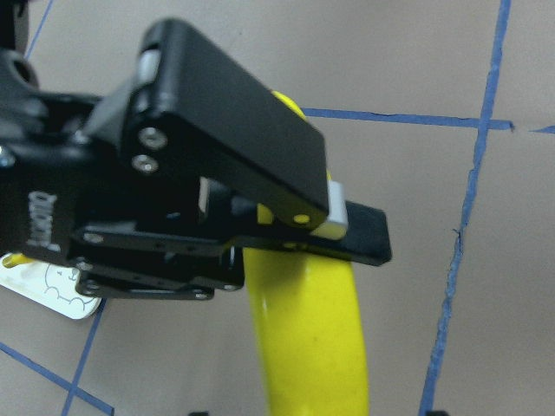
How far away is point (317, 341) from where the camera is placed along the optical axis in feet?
0.517

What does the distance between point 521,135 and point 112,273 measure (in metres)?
0.370

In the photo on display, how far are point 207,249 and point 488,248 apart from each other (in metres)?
0.300

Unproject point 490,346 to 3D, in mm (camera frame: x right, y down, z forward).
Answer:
(177, 117, 335)

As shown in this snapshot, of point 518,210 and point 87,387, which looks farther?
point 87,387

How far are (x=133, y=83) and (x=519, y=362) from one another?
356 mm

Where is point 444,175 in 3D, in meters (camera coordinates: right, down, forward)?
(0.161, -0.030, 0.388)

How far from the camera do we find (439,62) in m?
0.423

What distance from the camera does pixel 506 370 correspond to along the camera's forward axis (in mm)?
326

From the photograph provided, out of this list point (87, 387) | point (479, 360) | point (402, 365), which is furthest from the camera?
point (87, 387)

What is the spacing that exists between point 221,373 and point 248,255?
0.300m

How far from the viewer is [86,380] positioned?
19.52 inches

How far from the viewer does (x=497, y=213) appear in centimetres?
36.0

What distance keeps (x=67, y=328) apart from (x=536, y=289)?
54.2 cm

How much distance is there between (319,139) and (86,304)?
490 mm

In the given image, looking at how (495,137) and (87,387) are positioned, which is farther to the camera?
(87,387)

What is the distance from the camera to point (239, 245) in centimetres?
15.1

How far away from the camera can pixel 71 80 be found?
68.7 centimetres

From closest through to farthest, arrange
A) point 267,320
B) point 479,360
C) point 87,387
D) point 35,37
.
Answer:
point 267,320 < point 479,360 < point 87,387 < point 35,37

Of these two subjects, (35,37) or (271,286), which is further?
(35,37)

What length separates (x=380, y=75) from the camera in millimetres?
447

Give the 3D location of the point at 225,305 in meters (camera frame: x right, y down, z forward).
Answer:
(-0.059, 0.110, 0.446)

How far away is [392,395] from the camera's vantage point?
0.354m
